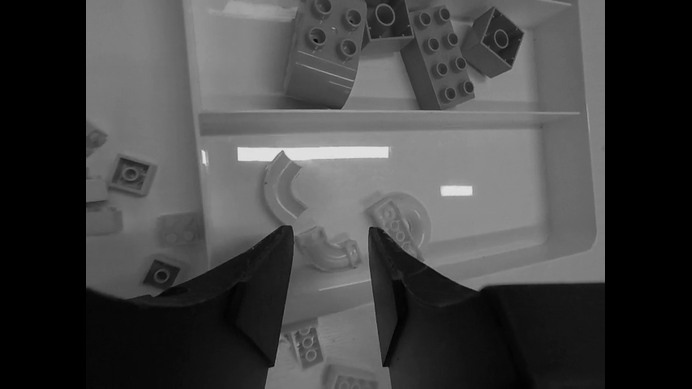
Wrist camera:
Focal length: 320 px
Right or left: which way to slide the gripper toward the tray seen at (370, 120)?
Right.
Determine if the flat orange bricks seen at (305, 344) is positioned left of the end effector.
Yes.
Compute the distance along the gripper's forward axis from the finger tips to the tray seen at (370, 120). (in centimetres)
Roughly 7.2 cm.
